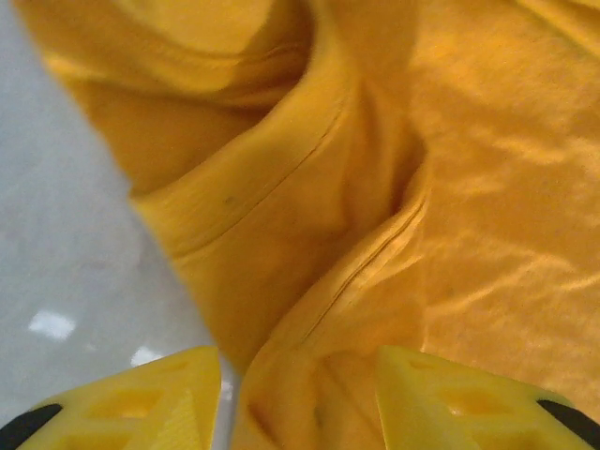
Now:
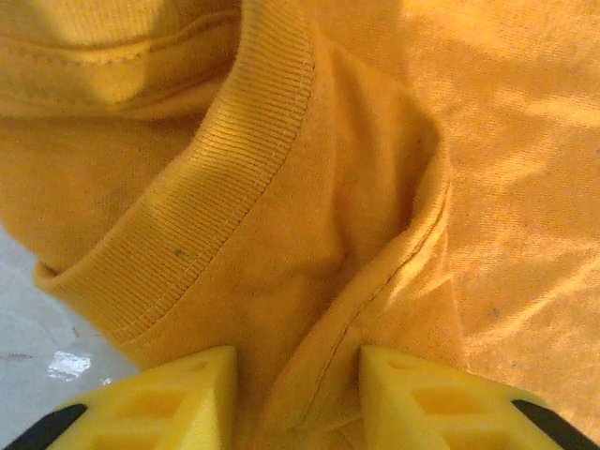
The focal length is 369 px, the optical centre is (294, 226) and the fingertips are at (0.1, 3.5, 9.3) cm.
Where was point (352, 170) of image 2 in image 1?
[360, 165]
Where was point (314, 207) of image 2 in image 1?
[328, 187]
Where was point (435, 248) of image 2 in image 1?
[415, 231]
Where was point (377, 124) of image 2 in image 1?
[383, 136]
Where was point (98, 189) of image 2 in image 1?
[181, 147]
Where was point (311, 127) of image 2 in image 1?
[337, 130]
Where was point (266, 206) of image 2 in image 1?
[298, 181]
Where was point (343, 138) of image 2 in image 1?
[357, 142]
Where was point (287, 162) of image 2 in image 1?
[316, 151]
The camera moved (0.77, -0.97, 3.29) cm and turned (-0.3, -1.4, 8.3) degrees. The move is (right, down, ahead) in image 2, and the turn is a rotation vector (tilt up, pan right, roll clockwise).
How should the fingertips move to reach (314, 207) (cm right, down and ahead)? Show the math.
In image 1: (328, 187)
Lens distortion: small
With the camera's turn undone = (328, 187) rotated by (0.3, 1.4, -8.3) degrees = (331, 180)
Shift in y = 180 - 207 = -27 px
Pixels from centre = 180 - 226 = -46 px
Depth = (focal length * move down - pixels from centre * move ahead) / shift = (369 * (-0.97) - (-46) * 3.29) / (-27) = (-357.93 - (-151.34)) / (-27) = -206.59 / (-27) = 7.7 cm
Right of the camera = (x - centre x) * depth / focal length = (314 - 294) * 7.7 / 369 = 0.4 cm
Down from the camera = (y - centre y) * depth / focal length = (207 - 226) * 7.7 / 369 = -0.4 cm
Offset = (right, down, depth) - fingertips = (0.4, -0.4, 7.7) - (0.1, 3.5, 9.3) = (0.3, -3.9, -1.6) cm
Between the fingers? no
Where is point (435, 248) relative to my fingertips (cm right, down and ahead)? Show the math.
In image 1: (415, 231)
Lens distortion: small
With the camera's turn undone = (415, 231) rotated by (0.3, 1.4, -8.3) degrees = (424, 211)
Shift in y = 211 - 248 = -37 px
Pixels from centre = 211 - 226 = -15 px
Depth = (focal length * move down - pixels from centre * move ahead) / shift = (369 * (-0.97) - (-15) * 3.29) / (-37) = (-357.93 - (-49.35)) / (-37) = -308.58 / (-37) = 8.3 cm
Right of the camera = (x - centre x) * depth / focal length = (435 - 294) * 8.3 / 369 = 3.2 cm
Down from the camera = (y - centre y) * depth / focal length = (248 - 226) * 8.3 / 369 = 0.5 cm
Offset = (right, down, depth) - fingertips = (3.2, 0.5, 8.3) - (0.1, 3.5, 9.3) = (3.1, -3.0, -1.0) cm
Between the fingers? no
